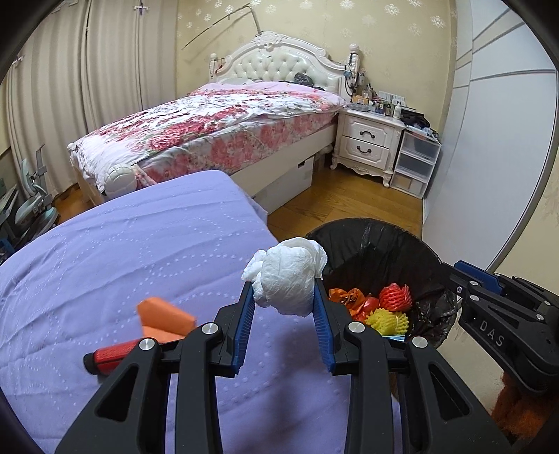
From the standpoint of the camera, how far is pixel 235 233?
0.228 meters

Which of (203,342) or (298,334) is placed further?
(298,334)

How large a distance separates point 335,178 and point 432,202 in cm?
80.0

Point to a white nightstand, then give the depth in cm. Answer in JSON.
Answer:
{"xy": [367, 140], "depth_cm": 146.3}

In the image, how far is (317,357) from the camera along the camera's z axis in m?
0.134

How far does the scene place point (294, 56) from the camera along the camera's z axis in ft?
5.157

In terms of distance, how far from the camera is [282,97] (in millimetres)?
1184

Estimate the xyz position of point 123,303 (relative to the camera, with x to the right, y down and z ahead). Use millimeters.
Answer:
(-151, 66, 155)

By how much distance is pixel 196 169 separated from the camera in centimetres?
63.3

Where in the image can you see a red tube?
(112, 354)

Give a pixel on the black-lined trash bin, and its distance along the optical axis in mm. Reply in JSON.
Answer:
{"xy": [367, 229], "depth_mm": 370}

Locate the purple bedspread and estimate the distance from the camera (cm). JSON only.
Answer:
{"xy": [122, 251], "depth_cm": 20.2}

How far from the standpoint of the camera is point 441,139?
4.293 ft

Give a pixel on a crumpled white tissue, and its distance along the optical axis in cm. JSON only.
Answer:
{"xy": [290, 269], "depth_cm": 10.2}

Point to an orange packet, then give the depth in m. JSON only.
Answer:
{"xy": [168, 316], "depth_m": 0.137}

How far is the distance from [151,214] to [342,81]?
2015 millimetres

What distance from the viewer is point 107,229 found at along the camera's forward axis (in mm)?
231

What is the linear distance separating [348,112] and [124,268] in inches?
66.57

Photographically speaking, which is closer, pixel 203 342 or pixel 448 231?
pixel 203 342

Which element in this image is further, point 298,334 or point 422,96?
point 422,96

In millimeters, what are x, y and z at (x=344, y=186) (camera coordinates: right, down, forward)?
(476, -371, 1579)

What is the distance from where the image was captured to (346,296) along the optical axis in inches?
13.25

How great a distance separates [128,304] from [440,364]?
0.227 metres
